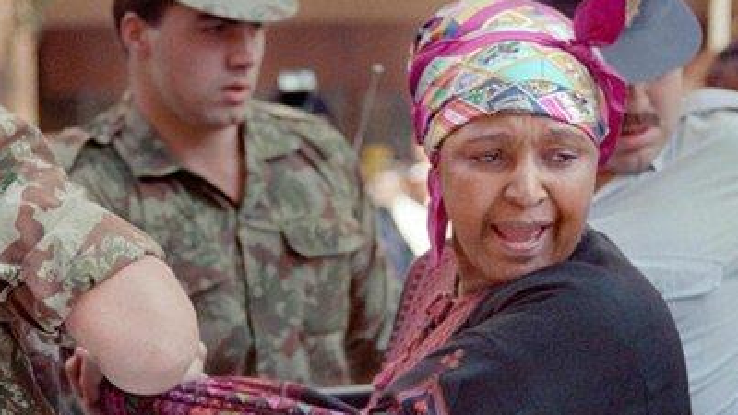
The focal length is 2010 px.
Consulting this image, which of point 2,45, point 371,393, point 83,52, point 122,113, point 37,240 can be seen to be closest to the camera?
point 37,240

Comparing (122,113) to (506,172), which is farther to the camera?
(122,113)

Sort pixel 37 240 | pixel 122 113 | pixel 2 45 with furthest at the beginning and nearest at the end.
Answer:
pixel 2 45 > pixel 122 113 > pixel 37 240

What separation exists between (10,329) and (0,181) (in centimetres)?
23

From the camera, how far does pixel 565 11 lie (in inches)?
111

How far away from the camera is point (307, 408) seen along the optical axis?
2334 mm

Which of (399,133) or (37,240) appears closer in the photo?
(37,240)

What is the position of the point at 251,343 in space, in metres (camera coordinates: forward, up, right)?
(3.63, -0.25, -0.21)

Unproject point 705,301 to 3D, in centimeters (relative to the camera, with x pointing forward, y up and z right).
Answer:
(277, -13, 46)

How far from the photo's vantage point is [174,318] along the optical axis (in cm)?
213

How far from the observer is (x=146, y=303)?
2103mm

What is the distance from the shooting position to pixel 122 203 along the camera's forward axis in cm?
362

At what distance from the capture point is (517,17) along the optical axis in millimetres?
2346

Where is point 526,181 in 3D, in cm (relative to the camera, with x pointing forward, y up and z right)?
(229, 3, 18)

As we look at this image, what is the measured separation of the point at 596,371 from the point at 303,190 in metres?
1.65

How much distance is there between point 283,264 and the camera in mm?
3703

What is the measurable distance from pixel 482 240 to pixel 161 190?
1.42m

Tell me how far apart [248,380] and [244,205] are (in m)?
1.31

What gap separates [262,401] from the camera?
2.35m

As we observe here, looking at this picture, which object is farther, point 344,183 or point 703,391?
point 344,183

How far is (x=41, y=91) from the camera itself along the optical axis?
64.7ft

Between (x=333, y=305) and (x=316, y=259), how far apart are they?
0.33ft

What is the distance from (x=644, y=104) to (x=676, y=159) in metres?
0.10
